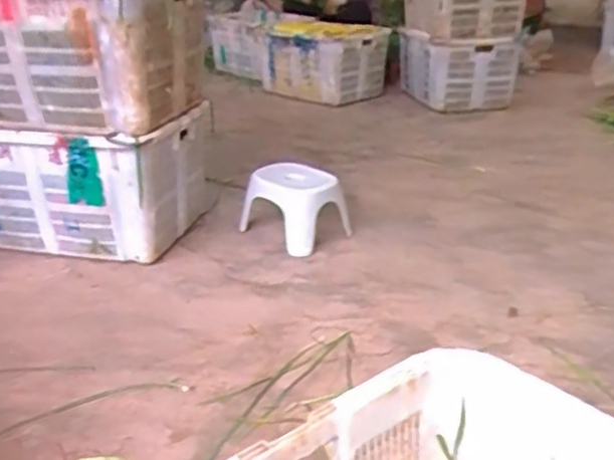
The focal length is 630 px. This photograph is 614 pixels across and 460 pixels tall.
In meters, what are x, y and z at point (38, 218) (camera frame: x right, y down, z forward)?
(-0.688, -0.030, 1.592)

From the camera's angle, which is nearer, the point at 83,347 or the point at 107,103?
the point at 83,347

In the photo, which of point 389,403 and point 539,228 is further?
point 539,228

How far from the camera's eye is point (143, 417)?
1116 mm

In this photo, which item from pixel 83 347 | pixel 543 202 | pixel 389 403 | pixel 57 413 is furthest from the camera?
pixel 543 202

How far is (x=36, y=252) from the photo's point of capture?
63.85 inches

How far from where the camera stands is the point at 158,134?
157.5 centimetres

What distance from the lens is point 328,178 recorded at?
1.760 meters

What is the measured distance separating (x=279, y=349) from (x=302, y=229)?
540mm

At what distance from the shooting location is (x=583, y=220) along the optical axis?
1951 millimetres

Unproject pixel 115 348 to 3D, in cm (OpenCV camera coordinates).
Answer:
(-40.3, 24.8, 131.1)

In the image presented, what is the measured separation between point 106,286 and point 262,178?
52.6 cm

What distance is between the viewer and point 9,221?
5.274ft

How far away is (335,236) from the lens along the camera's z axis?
1.813 metres

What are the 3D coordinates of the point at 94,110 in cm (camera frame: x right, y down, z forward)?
(-50.6, -28.4, 148.7)

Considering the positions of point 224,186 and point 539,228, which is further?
point 224,186

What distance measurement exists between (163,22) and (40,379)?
0.849m

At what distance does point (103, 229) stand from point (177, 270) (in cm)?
21.7

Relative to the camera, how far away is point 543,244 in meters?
1.814

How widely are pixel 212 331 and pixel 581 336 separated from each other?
2.622ft

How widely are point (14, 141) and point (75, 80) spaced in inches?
9.42

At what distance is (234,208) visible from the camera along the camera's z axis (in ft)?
6.487

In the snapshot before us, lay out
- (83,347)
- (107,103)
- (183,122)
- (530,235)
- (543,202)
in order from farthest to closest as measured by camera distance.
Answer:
1. (543,202)
2. (530,235)
3. (183,122)
4. (107,103)
5. (83,347)
